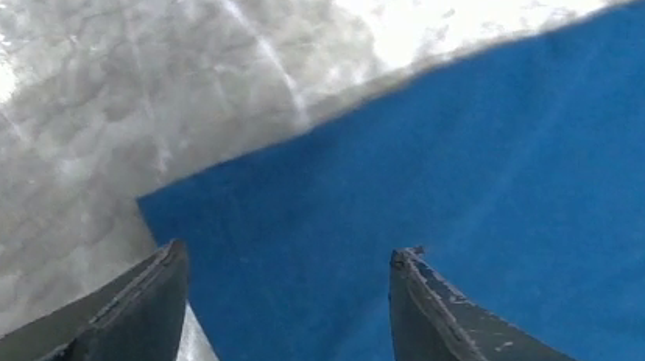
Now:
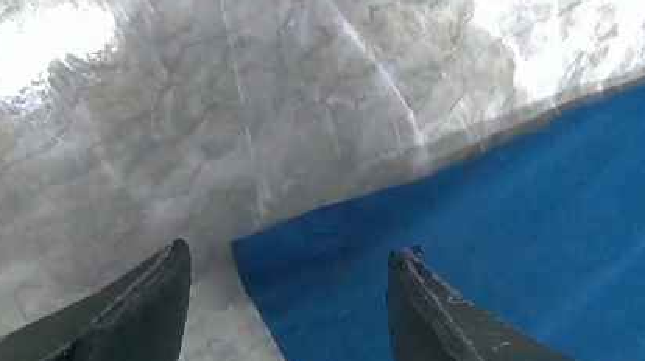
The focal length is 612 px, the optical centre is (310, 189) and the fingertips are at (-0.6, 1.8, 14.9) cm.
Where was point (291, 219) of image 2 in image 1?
[191, 176]
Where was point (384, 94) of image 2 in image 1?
[264, 62]
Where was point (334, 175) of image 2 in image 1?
[225, 134]
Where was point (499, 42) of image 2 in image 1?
[359, 19]
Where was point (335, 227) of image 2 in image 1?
[232, 182]
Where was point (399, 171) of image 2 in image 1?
[282, 130]
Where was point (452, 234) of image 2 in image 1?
[334, 184]
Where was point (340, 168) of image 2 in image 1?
[230, 128]
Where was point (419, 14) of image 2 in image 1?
out of view
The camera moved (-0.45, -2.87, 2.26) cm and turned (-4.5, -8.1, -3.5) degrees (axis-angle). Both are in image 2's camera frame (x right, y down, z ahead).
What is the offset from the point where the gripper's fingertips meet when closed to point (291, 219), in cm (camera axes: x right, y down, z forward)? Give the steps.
Match in image 1: (191, 176)
Lens distortion: small
Corrected for the turn = (191, 176) rotated by (4.5, 8.1, 3.5) degrees = (281, 124)
Disparity in y = 124 − 219 = -95 px
Pixels from centre = 124 − 189 = -65 px
Depth = (focal length × move down − pixels from centre × move ahead) / disparity = (612 × (-2.87) − (-65) × 2.26) / (-95) = (-1756.44 − (-146.9)) / (-95) = -1609.54 / (-95) = 16.9 cm
Right of the camera = (x − centre x) × depth / focal length = (291 − 310) × 16.9 / 612 = -0.5 cm
Down from the camera = (y − centre y) × depth / focal length = (219 − 189) × 16.9 / 612 = 0.8 cm
Offset = (right, down, depth) − fingertips = (-0.5, 0.8, 16.9) − (-0.6, 1.8, 14.9) = (0.1, -1.0, 2.0) cm
Between the fingers? no
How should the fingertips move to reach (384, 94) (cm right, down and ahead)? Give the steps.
Match in image 1: (264, 62)
Lens distortion: small
Corrected for the turn = (264, 62) rotated by (4.5, 8.1, 3.5) degrees = (360, 11)
Disparity in y = 11 − 94 = -83 px
Pixels from centre = 11 − 189 = -178 px
Depth = (focal length × move down − pixels from centre × move ahead) / disparity = (612 × (-2.87) − (-178) × 2.26) / (-83) = (-1756.44 − (-402.28)) / (-83) = -1354.16 / (-83) = 16.3 cm
Right of the camera = (x − centre x) × depth / focal length = (384 − 310) × 16.3 / 612 = 2.0 cm
Down from the camera = (y − centre y) × depth / focal length = (94 − 189) × 16.3 / 612 = -2.5 cm
Offset = (right, down, depth) − fingertips = (2.0, -2.5, 16.3) − (-0.6, 1.8, 14.9) = (2.6, -4.3, 1.4) cm
Between the fingers? no
